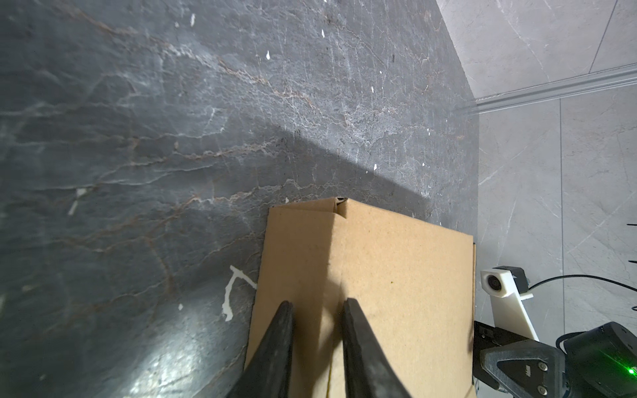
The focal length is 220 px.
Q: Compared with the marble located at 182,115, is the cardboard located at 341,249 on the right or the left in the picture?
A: Right
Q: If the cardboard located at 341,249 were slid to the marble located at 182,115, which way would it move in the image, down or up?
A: Up
